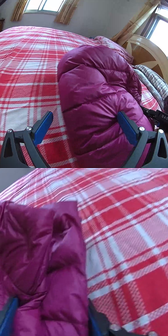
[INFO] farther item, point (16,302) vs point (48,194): Point (48,194)
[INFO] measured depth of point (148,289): 4.5 in
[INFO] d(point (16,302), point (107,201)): 8.2 in
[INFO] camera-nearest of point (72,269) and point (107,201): Point (72,269)
